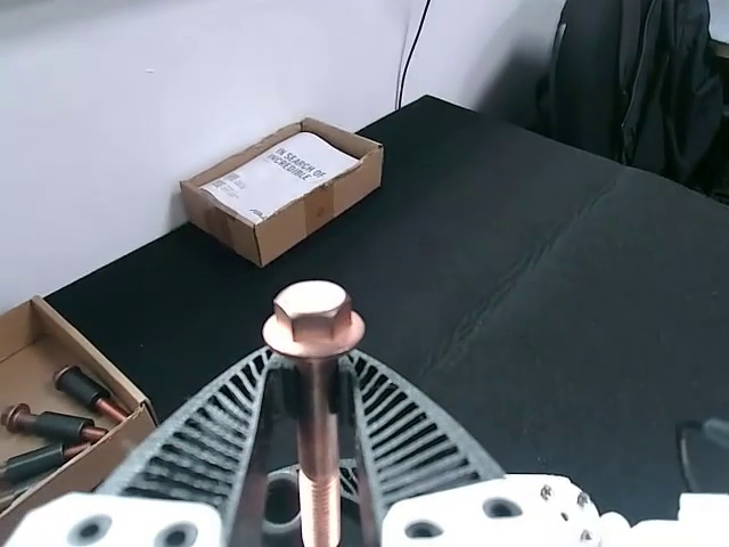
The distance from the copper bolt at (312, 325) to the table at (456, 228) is 18 inches.
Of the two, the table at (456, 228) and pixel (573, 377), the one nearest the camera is pixel (573, 377).
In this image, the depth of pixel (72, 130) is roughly 16 inches.
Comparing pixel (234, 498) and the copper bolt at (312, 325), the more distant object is the copper bolt at (312, 325).
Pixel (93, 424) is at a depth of 14 inches.
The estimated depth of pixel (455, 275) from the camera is 19 inches.
